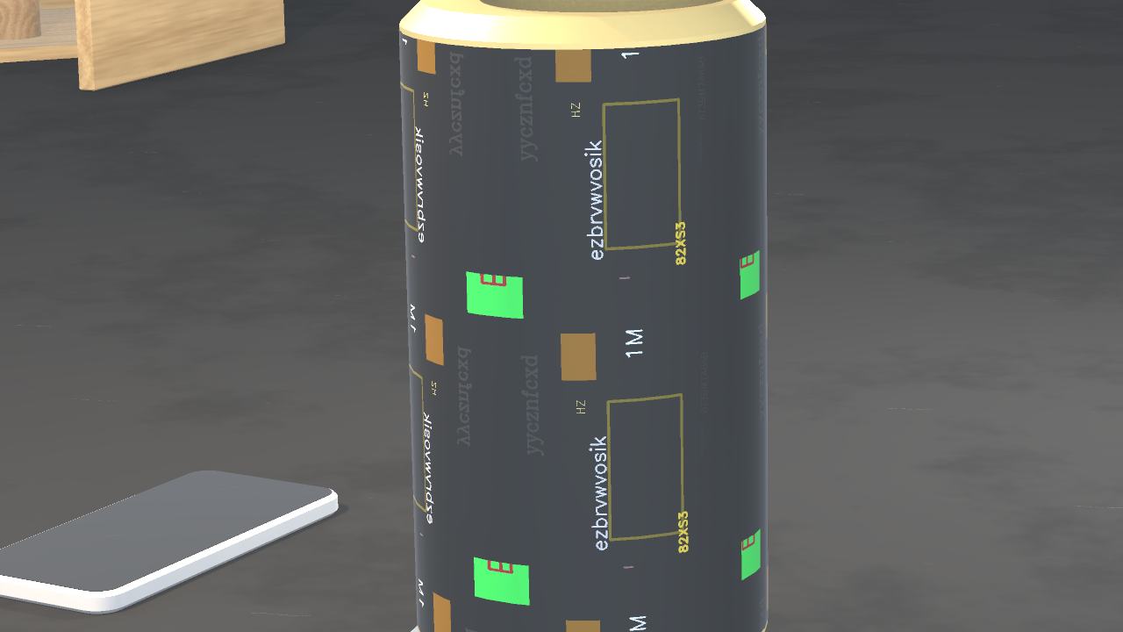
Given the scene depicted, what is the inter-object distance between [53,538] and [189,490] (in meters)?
0.075

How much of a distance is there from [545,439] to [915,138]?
1.489 m

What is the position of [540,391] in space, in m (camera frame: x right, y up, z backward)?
(-0.004, -0.013, -0.513)

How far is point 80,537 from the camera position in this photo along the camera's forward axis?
3.587 feet

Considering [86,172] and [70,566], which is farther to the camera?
[86,172]

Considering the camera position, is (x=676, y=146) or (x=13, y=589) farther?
(x=13, y=589)

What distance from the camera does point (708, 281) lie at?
1.690 ft

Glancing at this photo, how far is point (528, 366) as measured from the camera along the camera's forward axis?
0.512 m

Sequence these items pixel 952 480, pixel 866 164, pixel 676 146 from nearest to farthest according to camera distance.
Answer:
pixel 676 146 → pixel 952 480 → pixel 866 164

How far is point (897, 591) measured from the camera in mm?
1041

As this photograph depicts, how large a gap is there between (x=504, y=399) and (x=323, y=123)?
1.584 meters

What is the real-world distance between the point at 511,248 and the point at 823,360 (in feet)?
2.877

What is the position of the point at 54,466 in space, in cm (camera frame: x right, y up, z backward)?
(-21.0, -6.2, -122.0)

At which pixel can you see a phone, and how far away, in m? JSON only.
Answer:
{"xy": [157, 540], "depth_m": 1.088}

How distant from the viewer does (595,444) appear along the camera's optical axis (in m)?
0.514

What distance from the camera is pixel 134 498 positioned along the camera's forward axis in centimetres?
114.3

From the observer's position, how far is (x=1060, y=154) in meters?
1.907

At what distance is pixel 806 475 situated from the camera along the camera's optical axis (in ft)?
3.894
